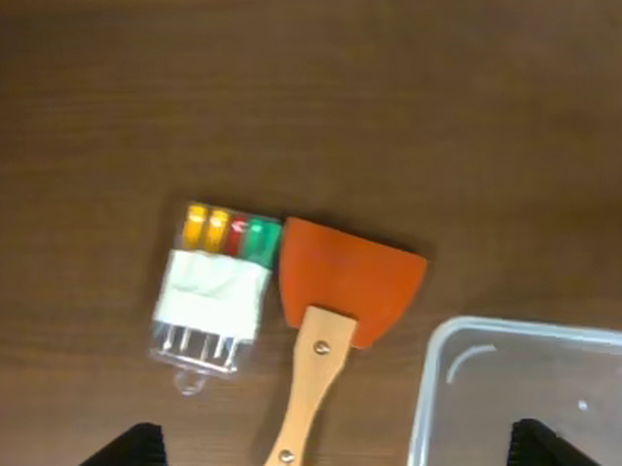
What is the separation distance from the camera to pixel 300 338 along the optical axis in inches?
14.42

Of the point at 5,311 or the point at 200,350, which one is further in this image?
the point at 5,311

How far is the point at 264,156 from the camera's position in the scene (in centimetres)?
40.3

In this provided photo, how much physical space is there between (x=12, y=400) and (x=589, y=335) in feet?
1.352

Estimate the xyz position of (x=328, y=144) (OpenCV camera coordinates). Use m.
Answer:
(0.013, -0.063, 0.397)

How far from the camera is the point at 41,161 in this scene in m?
0.432

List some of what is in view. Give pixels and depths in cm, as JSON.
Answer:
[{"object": "white label", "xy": [213, 289], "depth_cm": 36.4}, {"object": "wooden handle", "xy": [325, 348], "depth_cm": 36.6}]

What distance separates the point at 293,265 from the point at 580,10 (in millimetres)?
269

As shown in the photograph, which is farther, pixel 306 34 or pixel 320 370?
pixel 306 34

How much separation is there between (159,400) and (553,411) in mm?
271

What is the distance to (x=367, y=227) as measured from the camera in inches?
15.12

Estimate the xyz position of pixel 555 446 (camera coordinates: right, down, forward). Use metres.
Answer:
(0.036, 0.031, 0.077)

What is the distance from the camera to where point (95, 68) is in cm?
43.5

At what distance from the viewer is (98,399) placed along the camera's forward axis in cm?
39.9

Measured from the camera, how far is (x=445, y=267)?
0.372m

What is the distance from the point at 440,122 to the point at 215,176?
0.544 ft

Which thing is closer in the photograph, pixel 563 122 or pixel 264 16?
pixel 563 122

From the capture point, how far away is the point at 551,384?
35.0 cm
